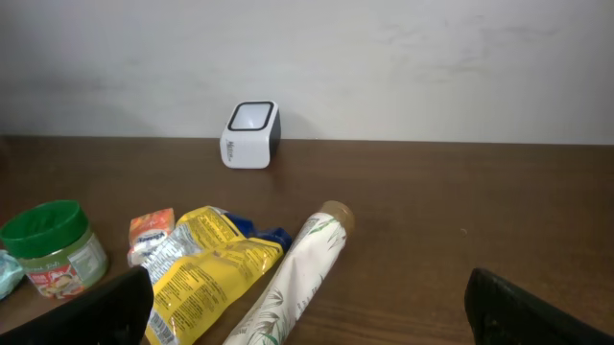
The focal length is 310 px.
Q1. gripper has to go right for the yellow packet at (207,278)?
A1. no

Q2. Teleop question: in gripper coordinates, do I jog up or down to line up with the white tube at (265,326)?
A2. down

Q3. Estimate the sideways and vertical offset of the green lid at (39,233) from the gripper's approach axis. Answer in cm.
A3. left: 24.8cm and down: 10.1cm

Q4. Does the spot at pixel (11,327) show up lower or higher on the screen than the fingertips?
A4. lower

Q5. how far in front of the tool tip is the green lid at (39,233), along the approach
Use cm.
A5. 16.4cm

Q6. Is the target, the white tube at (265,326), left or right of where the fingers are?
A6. left

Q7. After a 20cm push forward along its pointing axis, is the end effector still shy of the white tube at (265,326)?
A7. no

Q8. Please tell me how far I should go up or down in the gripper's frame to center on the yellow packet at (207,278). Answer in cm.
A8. down: 14.4cm

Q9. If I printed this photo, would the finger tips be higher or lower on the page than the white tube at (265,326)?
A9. higher

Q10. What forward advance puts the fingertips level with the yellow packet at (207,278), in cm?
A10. 15.3cm

